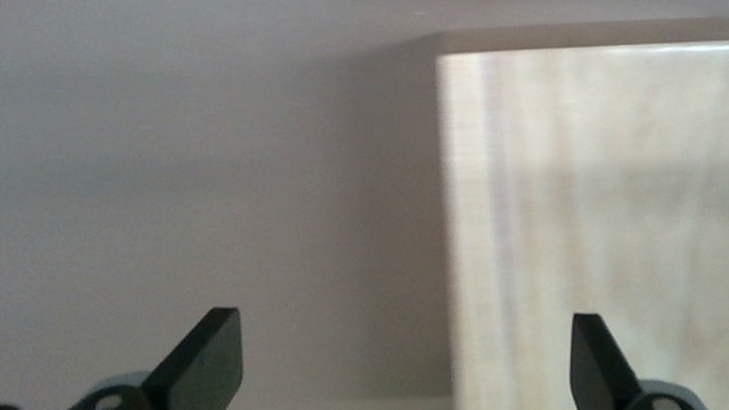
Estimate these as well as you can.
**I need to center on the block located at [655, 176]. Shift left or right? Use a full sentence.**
In the photo, the block is found to the right of the gripper.

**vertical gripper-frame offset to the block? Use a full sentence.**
To line the gripper up with the block in its own frame, it must move 0.019 m up.

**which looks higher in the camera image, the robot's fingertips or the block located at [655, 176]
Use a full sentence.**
In the camera image, the block located at [655, 176] appears higher than the robot's fingertips.

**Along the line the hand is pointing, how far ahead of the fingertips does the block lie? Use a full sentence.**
Looking down the gripper's axis, the fingertips are behind the block by 0.185 m.

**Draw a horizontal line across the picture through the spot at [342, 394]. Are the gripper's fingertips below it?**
No.

